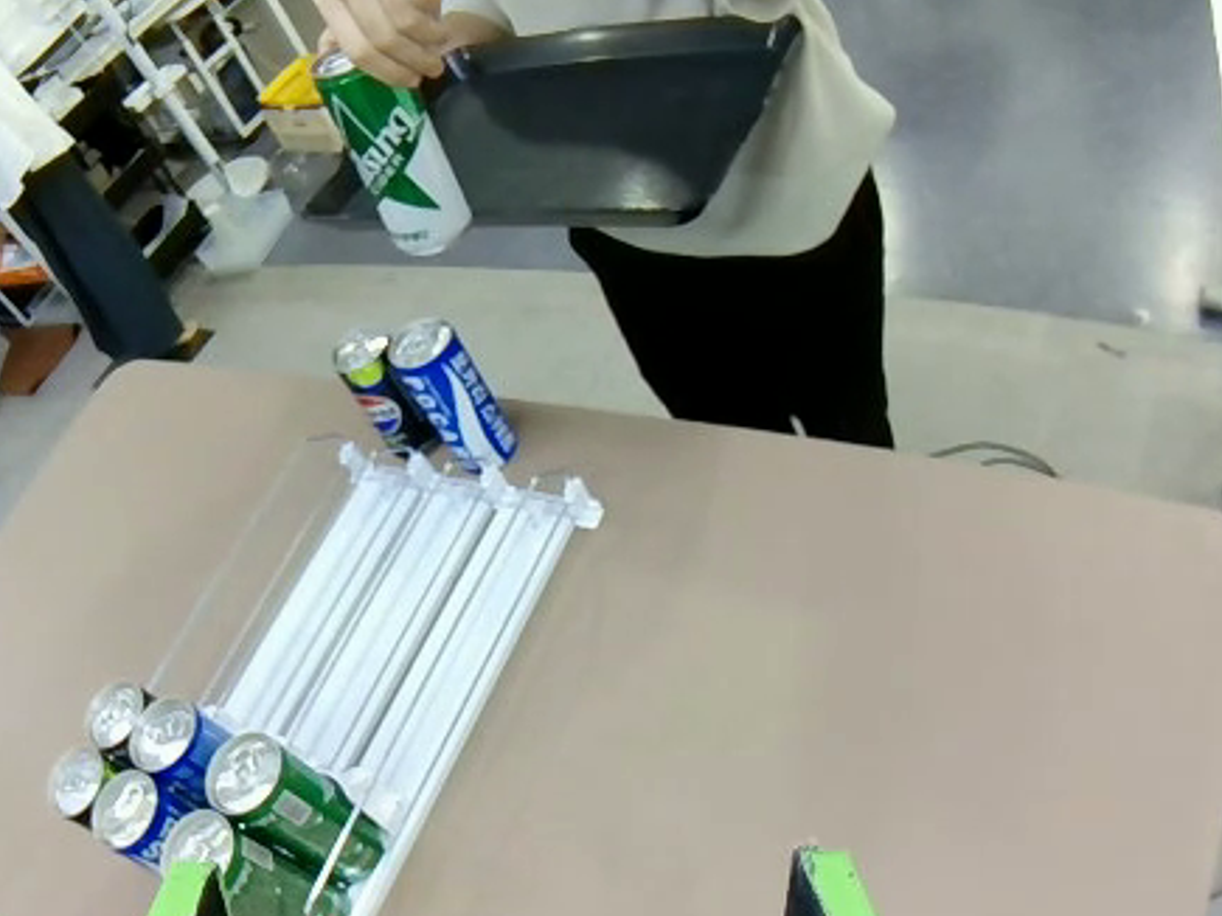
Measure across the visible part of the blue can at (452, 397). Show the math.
Actual size ≈ 12.8 cm
Endpoints: (411, 327), (493, 465)
Size in the image = sqrt((493 - 411)^2 + (465 - 327)^2) = 161 px
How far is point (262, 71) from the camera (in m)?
3.900
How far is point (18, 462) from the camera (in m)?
2.884
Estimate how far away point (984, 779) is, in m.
0.541
